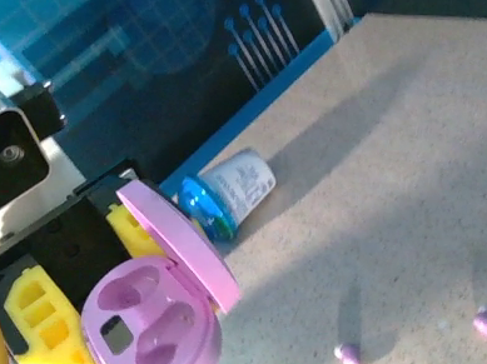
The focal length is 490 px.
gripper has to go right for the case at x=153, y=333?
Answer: Nope
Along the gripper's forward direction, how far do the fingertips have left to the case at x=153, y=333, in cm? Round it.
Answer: 5 centimetres
